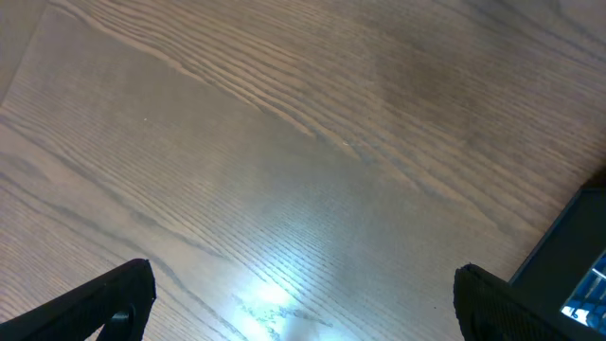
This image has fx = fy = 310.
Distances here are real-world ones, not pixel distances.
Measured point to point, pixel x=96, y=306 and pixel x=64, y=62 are 51.2 centimetres apart.
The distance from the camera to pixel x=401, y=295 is 33.9 centimetres.
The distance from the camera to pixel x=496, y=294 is 7.5 centimetres.
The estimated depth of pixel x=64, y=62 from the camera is 44.1 centimetres.
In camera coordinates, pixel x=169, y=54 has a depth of 40.7 centimetres.
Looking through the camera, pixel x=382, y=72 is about 35.2 centimetres away.
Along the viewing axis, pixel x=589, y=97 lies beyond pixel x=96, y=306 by 24.0 centimetres.
